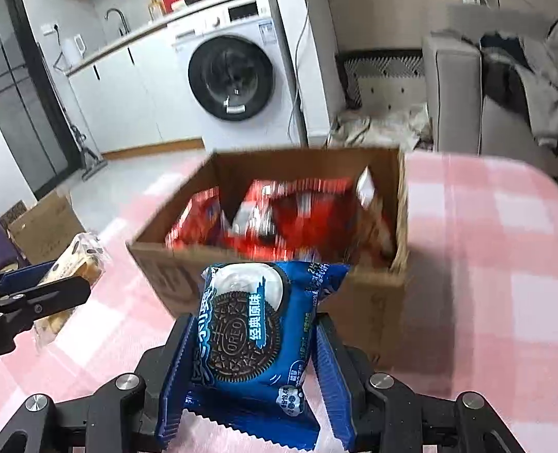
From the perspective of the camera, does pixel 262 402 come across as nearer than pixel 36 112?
Yes

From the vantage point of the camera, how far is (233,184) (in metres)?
0.358

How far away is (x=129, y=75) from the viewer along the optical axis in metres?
1.977

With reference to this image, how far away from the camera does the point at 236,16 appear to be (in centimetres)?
145.3

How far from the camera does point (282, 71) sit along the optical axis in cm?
159.5

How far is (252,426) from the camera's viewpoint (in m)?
0.084

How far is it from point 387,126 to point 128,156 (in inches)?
83.22

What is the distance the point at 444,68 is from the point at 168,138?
6.344ft

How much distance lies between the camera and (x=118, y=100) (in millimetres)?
2163

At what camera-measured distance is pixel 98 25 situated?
2.265 meters

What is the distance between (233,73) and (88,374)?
181.0 cm

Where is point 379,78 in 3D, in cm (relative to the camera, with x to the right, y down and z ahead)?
(69.6, -100.7, 191.4)

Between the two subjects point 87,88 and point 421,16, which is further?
point 87,88

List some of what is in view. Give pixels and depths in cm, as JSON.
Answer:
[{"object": "open cardboard box", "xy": [368, 294], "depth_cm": 16.1}, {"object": "cookie pack", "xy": [262, 330], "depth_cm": 9.9}]

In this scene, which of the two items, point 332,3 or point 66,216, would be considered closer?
point 66,216

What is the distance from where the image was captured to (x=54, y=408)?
0.055 meters

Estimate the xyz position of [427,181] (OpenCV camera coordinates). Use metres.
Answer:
(0.210, -0.065, 0.411)

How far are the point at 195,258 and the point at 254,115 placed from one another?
169.5 centimetres
